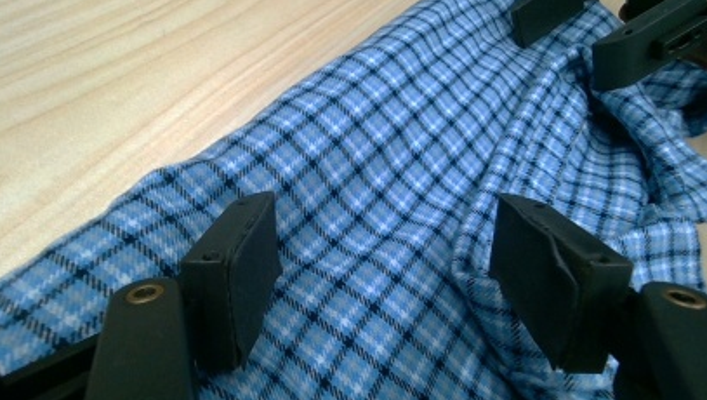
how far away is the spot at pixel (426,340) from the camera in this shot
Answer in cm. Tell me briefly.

Around 9.3 centimeters.

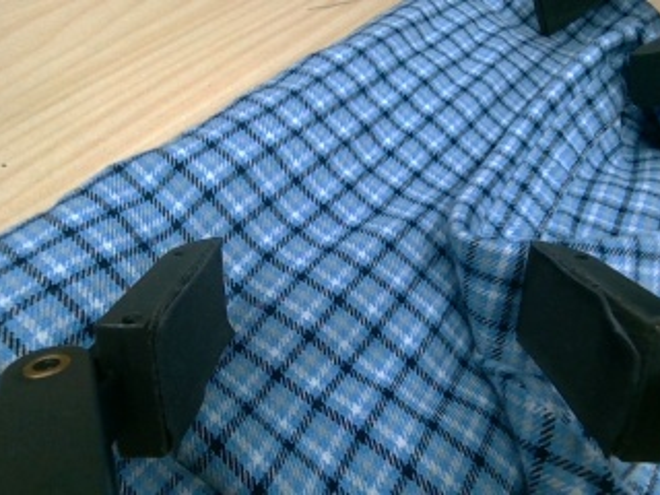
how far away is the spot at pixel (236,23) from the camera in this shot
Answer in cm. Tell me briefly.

Around 19.9 centimeters.

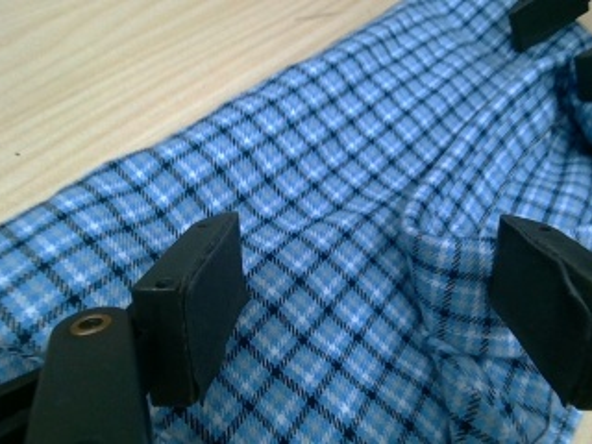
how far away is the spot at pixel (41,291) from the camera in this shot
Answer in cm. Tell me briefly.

Around 10.4 centimeters.

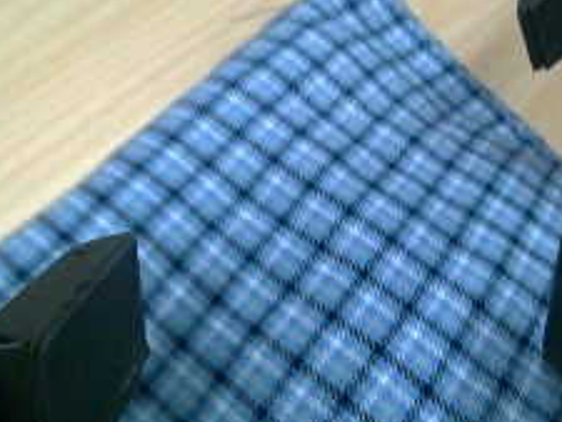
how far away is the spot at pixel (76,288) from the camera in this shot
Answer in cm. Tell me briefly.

Around 7.3 centimeters.

